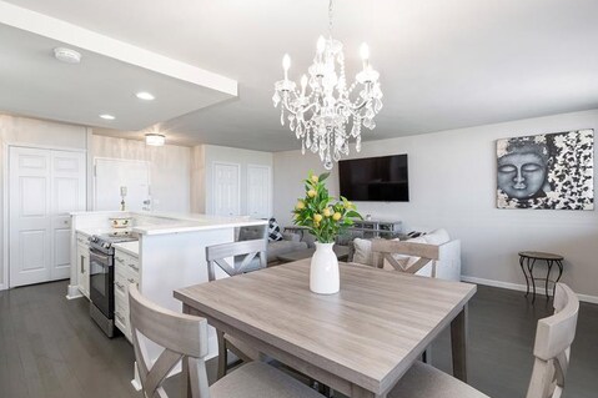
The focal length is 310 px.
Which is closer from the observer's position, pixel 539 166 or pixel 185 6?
pixel 185 6

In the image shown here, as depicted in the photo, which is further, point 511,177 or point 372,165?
point 372,165

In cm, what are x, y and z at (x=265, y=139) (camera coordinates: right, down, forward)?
(-63, -112, 569)

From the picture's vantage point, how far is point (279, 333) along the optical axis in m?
1.07

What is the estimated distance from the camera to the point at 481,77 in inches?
108

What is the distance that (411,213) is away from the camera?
5.26 m

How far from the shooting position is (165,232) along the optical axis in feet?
7.41

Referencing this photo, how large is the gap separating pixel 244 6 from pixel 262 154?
222 inches

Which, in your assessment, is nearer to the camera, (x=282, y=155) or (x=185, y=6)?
(x=185, y=6)

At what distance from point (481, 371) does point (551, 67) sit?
2468mm

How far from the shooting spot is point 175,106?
10.5 ft

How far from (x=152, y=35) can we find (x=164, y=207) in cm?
475

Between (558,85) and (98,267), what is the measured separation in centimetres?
474

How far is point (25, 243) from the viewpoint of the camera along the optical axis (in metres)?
4.25

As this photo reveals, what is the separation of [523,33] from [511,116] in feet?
7.82

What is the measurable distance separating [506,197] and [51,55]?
5.12m

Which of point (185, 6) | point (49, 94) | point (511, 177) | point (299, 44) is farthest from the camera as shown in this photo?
point (511, 177)

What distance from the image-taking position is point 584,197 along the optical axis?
3.72 m

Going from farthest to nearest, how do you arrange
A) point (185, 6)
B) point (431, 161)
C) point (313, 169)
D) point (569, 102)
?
point (313, 169), point (431, 161), point (569, 102), point (185, 6)

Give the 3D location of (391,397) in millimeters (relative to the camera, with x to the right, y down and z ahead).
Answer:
(355, 762, 1195)

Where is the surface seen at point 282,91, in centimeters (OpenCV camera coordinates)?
(-11, -75, 212)

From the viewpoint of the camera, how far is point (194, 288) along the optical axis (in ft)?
5.23

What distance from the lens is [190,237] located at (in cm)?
248
